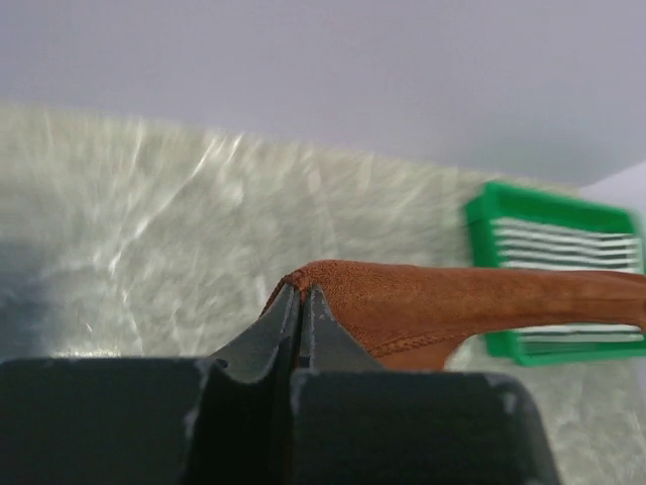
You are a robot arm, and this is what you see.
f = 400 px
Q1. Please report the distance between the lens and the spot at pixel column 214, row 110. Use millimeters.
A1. 419 mm.

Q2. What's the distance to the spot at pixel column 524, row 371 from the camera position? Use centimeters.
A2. 54.9 cm.

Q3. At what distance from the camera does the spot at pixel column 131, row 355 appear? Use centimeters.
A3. 35.1 cm.

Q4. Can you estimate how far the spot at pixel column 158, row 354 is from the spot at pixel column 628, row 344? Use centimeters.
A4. 67.1 cm.

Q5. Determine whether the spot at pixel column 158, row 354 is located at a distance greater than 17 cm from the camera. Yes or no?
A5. Yes.

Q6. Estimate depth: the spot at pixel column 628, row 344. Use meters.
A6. 0.603 m.

